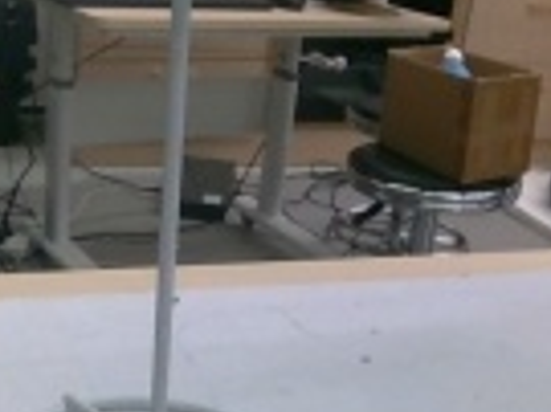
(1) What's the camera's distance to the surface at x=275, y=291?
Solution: 527 mm
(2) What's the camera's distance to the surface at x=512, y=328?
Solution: 518 mm
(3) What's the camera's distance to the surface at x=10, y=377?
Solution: 404 mm
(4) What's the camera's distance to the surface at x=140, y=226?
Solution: 2304 mm
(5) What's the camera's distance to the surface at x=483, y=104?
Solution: 1461 mm
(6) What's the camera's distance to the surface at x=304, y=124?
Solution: 2899 mm
